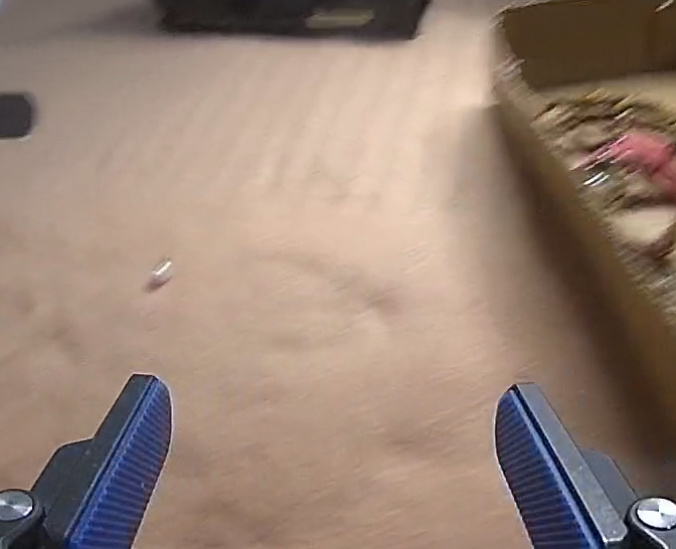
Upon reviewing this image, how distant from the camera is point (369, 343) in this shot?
0.275 m

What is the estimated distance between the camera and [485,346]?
10.45 inches

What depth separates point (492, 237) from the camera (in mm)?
303

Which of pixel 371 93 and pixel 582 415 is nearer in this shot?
pixel 582 415

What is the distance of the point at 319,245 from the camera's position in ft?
1.035

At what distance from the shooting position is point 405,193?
33.1cm

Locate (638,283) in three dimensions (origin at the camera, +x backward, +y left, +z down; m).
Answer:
(-0.211, -0.111, 0.005)

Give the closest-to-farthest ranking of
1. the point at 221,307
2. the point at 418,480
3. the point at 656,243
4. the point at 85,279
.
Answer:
the point at 418,480 → the point at 656,243 → the point at 221,307 → the point at 85,279

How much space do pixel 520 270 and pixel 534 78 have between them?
0.477 ft

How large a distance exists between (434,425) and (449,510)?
1.46 inches

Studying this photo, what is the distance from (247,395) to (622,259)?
165 mm

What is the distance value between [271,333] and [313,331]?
2.0 cm

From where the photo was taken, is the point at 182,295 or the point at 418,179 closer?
the point at 182,295

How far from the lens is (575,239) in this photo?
0.282 metres

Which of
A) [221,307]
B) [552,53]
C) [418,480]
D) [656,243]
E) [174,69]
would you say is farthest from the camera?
[174,69]

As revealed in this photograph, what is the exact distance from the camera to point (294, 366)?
0.895 ft

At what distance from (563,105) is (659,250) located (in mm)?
117

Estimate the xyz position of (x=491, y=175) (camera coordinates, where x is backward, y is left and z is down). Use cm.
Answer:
(-33.0, -8.5, -5.4)

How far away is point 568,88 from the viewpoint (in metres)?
0.364

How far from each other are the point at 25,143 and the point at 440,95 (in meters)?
0.305

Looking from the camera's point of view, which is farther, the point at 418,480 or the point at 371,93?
the point at 371,93

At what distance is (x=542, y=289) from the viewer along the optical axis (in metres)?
0.279

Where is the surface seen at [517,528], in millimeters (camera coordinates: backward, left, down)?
(-214, -68, 97)
